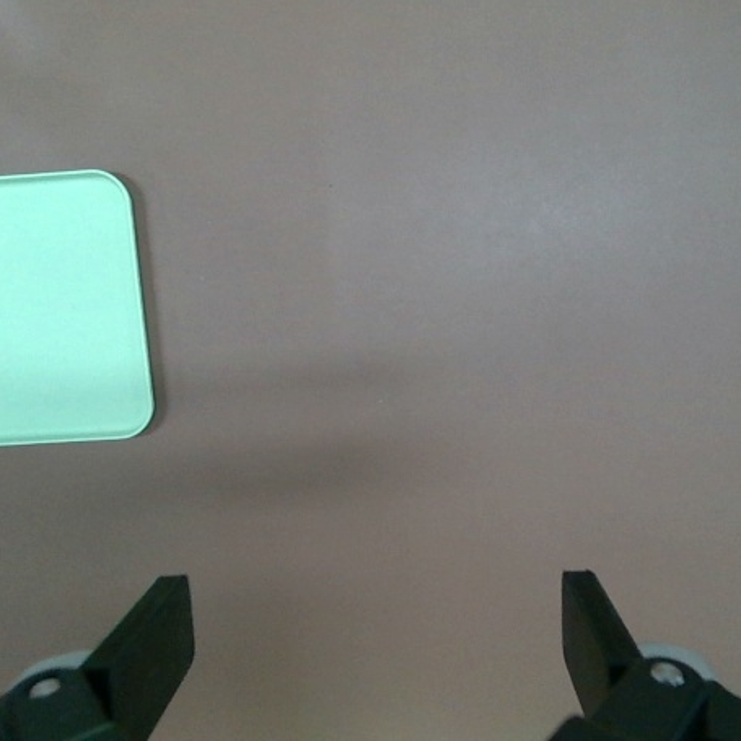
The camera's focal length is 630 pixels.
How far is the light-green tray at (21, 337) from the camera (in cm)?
63.2
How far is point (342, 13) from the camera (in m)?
0.593
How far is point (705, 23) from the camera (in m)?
0.587
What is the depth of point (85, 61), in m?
0.603
